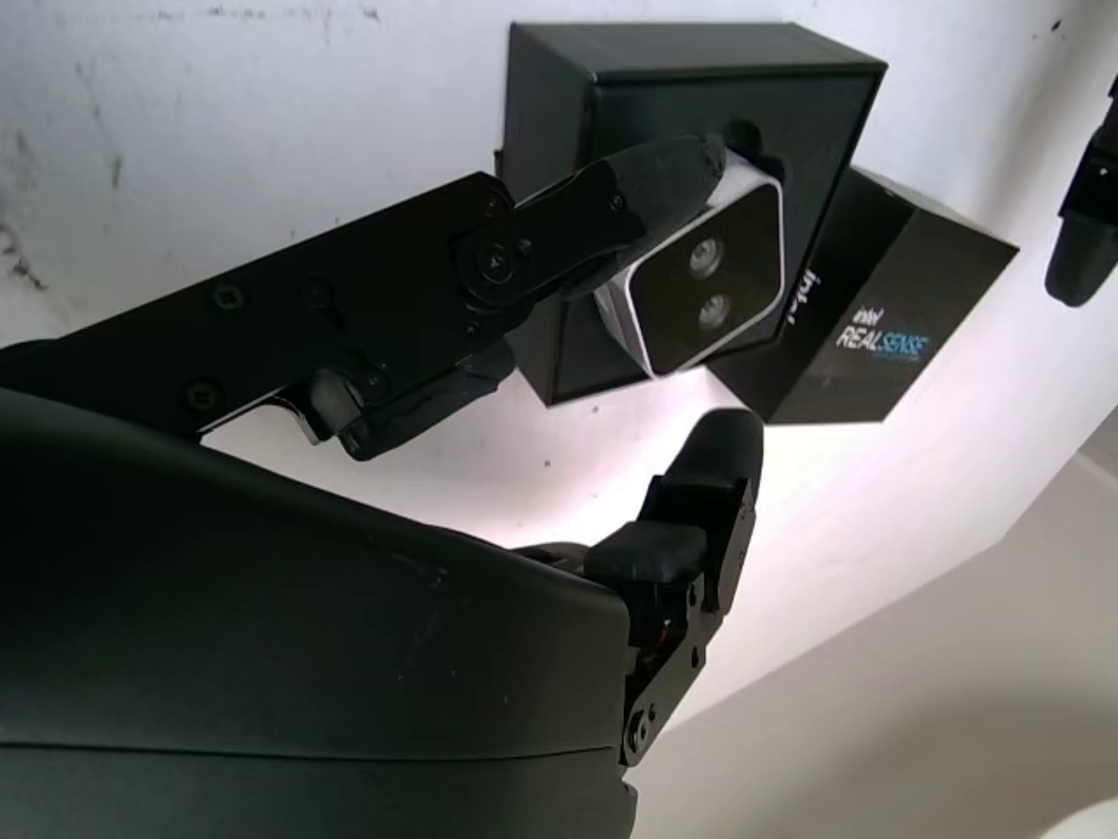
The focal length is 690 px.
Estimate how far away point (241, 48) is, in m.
0.136
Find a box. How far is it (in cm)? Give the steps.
Location: (902, 266)
Edge pixels: (783, 422), (936, 205)
Size in the image = sqrt((936 - 783)^2 + (422 - 205)^2) = 266 px
Physical size: about 9.5 cm
Depth = focal length * physical size / size in the image = 690 * 9.5 / 266 = 24.6 cm
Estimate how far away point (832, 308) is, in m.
0.248
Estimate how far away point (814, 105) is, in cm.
17.4
